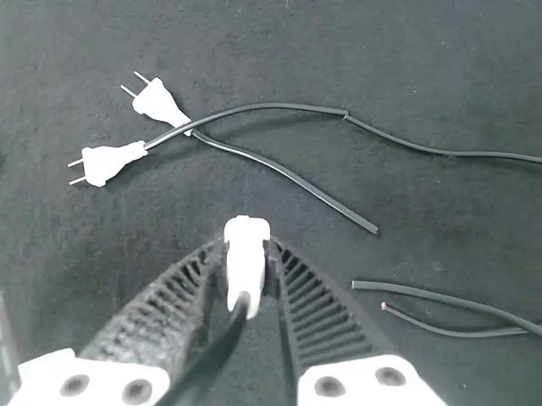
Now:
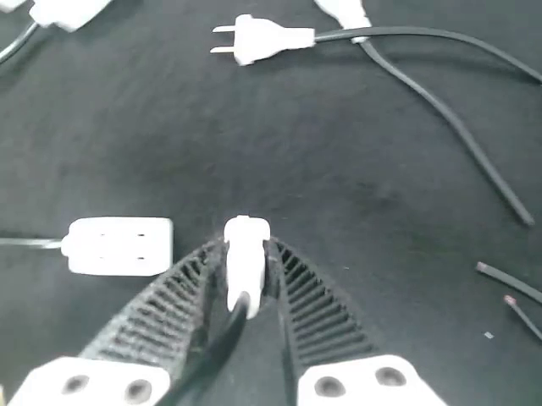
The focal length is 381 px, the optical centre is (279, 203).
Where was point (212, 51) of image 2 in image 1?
[70, 183]
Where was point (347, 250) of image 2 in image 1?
hidden
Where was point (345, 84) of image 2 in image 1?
[189, 172]
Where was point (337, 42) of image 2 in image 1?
[171, 141]
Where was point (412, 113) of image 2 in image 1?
[251, 176]
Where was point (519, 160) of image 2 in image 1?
[350, 183]
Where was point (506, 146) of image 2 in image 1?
[336, 175]
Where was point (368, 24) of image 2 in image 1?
[190, 120]
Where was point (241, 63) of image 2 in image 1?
[99, 185]
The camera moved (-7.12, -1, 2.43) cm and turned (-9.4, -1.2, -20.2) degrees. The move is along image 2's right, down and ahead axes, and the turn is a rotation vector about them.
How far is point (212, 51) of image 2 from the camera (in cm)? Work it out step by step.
In image 1: (70, 183)
Lens distortion: small
Without the rotation = (70, 183) rotated by (9.4, 1.2, 20.2) degrees = (104, 49)
Shift in x = 104 - 212 = -108 px
Pixels from centre = 104 - 279 = -175 px
Depth = (focal length × move right - pixels from centre × move ahead) / shift = (381 × (-7.12) - (-175) × 2.43) / (-108) = (-2712.72 - (-425.25)) / (-108) = -2287.47 / (-108) = 21.2 cm
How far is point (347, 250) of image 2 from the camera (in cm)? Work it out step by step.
In image 1: hidden, so can't triangulate
Estimated depth ≈ 20.7 cm
